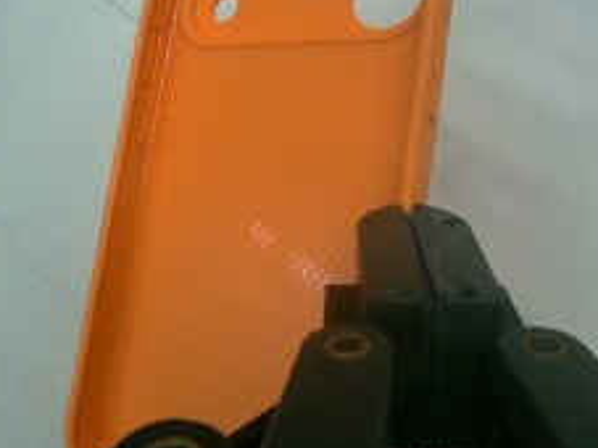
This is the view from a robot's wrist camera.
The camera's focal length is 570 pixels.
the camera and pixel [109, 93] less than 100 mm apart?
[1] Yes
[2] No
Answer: 2
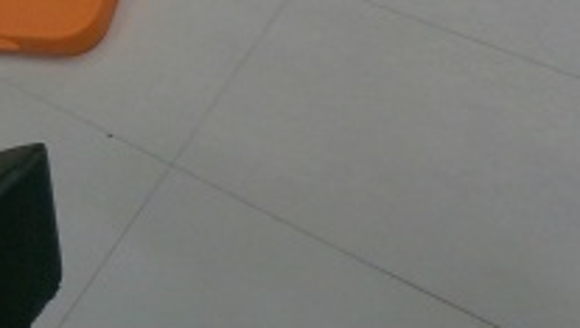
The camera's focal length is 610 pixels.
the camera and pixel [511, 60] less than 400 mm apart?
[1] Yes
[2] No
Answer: 1
